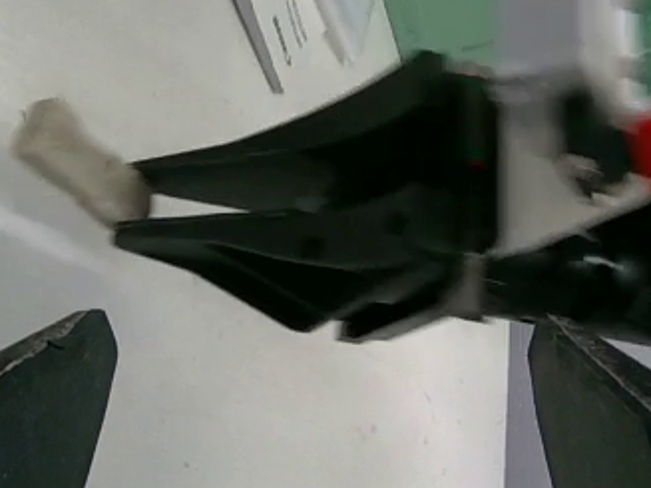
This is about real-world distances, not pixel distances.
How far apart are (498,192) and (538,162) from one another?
0.017 meters

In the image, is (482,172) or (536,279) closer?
(482,172)

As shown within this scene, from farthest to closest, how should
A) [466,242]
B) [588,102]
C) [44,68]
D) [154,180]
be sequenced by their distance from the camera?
1. [44,68]
2. [154,180]
3. [466,242]
4. [588,102]

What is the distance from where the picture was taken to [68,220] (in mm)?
315

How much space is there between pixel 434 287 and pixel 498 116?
0.055 meters

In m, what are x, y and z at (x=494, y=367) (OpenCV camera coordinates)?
(0.175, 0.127, 0.805)

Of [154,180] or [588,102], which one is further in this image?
[154,180]

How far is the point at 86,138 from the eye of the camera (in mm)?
255

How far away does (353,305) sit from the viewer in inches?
10.52

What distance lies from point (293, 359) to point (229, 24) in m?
0.192

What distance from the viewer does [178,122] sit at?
0.378m

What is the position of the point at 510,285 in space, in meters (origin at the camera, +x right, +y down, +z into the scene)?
(0.060, 0.013, 0.252)

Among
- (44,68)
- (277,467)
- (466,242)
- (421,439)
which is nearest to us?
(466,242)

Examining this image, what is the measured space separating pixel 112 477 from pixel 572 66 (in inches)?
10.01

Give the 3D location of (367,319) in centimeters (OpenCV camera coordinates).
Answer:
(1.5, 2.7, 27.9)

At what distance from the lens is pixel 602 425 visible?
0.103 metres

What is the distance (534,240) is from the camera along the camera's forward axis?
0.694 ft

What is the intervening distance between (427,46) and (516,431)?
1.571ft

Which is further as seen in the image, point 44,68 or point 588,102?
point 44,68

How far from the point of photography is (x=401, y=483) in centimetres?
58.5

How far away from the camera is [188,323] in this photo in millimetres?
377

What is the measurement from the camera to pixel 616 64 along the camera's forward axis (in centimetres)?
17.0

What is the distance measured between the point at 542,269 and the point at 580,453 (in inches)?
5.71
